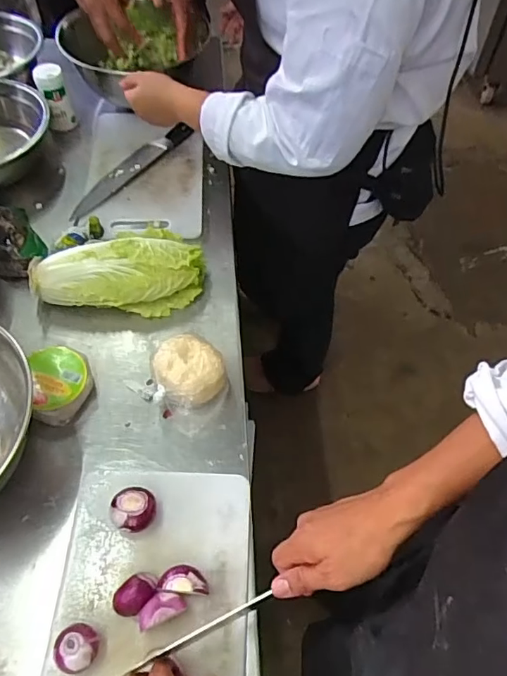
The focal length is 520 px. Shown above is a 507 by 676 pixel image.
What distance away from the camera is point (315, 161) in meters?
0.691

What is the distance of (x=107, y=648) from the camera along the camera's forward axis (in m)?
0.532

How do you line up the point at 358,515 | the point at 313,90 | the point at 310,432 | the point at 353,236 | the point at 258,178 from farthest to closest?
the point at 310,432 > the point at 353,236 > the point at 258,178 > the point at 313,90 > the point at 358,515

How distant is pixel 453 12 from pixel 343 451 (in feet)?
3.776

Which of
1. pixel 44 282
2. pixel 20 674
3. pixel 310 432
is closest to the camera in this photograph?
pixel 20 674

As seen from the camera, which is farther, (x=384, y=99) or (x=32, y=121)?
(x=32, y=121)

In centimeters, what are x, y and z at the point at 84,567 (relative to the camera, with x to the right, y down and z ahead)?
(-18.3, 25.0, 56.9)

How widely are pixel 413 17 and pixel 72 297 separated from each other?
0.554 meters

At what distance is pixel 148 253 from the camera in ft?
2.389

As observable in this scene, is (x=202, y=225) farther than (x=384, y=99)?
Yes

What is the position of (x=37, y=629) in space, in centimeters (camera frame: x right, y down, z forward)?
(-22.5, 30.3, 54.5)

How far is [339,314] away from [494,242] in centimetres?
75.1

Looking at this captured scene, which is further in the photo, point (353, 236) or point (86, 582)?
point (353, 236)

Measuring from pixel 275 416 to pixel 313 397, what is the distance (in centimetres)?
13.1

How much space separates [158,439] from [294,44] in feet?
1.670

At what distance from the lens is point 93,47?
1034 millimetres

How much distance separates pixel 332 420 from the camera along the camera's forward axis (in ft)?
5.136

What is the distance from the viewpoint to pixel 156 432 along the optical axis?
66.3 cm

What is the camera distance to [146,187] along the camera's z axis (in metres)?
0.923

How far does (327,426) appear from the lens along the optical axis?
1557mm

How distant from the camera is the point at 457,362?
168.7 cm

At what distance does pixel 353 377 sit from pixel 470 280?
0.619m

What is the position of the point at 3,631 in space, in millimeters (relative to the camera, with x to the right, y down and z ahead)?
(-262, 308, 549)
